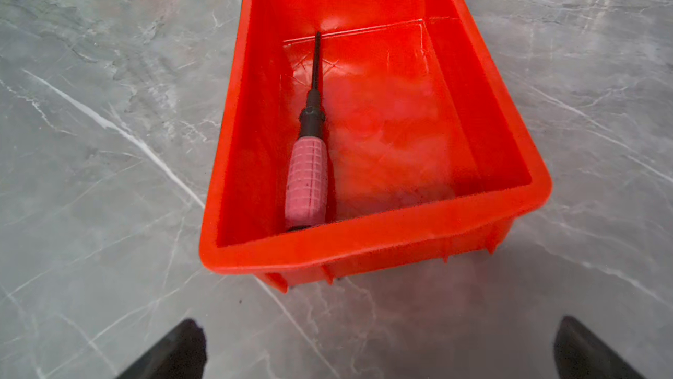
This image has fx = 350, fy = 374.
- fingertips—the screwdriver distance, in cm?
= 12.1
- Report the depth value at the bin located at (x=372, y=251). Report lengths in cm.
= 12.6
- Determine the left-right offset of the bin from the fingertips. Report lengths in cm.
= right: 0.4
